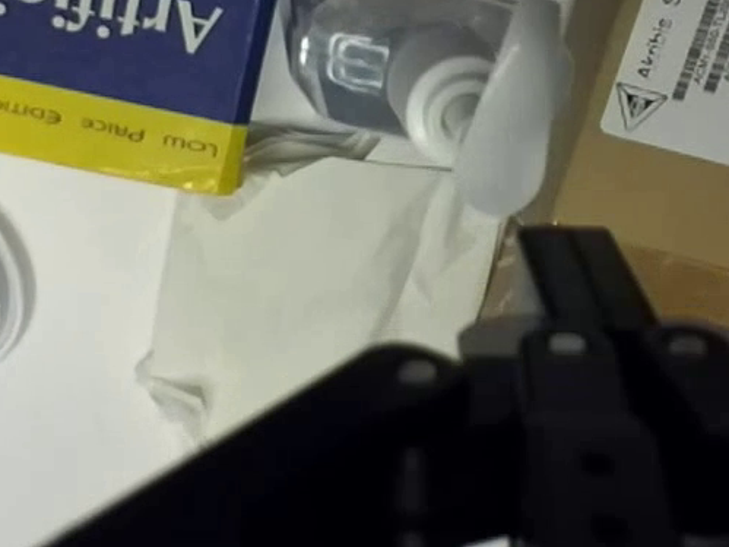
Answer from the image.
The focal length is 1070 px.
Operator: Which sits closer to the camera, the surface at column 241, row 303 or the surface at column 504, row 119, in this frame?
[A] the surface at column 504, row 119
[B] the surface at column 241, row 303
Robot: A
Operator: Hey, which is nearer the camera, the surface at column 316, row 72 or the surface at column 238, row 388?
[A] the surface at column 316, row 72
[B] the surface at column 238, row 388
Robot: A
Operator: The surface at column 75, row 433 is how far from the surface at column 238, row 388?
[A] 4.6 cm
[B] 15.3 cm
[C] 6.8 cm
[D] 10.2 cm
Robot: C
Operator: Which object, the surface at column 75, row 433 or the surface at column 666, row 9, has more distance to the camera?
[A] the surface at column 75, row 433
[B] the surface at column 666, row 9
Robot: A
